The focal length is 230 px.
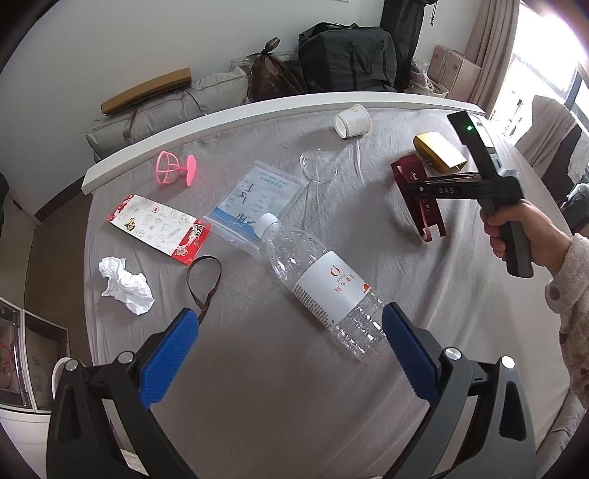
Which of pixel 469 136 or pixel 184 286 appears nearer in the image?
pixel 469 136

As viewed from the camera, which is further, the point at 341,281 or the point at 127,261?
the point at 127,261

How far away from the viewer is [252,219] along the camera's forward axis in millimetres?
314

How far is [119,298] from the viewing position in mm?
236

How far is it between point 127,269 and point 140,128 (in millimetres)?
675

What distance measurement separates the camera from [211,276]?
27.2cm

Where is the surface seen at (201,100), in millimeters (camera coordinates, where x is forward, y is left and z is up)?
(661, 332, 538)

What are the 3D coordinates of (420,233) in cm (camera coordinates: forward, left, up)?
(30.6, -19.6, 2.1)

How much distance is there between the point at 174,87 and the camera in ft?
2.003

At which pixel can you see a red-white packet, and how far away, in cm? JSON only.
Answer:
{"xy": [158, 230], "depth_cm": 29.5}

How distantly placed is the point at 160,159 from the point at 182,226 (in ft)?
0.389

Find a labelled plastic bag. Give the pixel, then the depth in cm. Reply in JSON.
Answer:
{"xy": [254, 206], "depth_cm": 32.4}

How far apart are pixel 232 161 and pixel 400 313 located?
1.181 ft

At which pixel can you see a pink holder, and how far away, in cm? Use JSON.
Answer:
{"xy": [175, 170], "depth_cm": 31.9}

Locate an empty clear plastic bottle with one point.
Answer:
(320, 284)

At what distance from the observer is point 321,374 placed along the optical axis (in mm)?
222

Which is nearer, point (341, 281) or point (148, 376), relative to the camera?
point (148, 376)

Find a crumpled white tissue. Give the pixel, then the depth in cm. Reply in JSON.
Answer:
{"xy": [127, 286], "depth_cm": 23.1}

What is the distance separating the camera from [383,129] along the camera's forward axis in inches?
17.23

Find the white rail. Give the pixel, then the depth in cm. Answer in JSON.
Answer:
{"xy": [221, 122], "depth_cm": 39.2}

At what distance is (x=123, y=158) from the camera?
34.8 cm

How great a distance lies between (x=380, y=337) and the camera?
0.229m

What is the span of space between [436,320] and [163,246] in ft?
1.284
